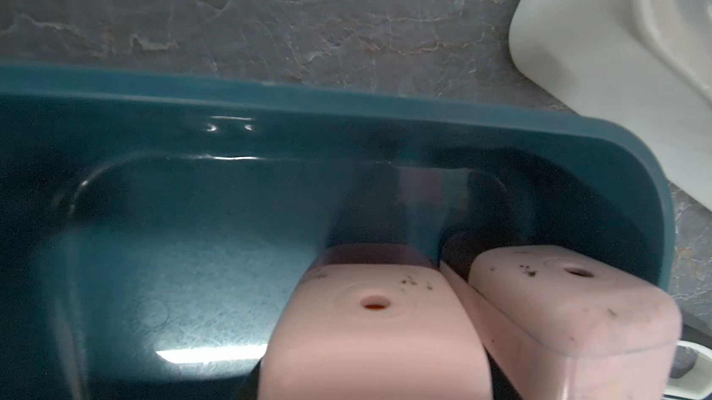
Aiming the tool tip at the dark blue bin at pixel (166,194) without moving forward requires eighty-six millimetres left and thirty-eight millimetres up.
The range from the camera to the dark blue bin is one hundred sixteen millimetres.
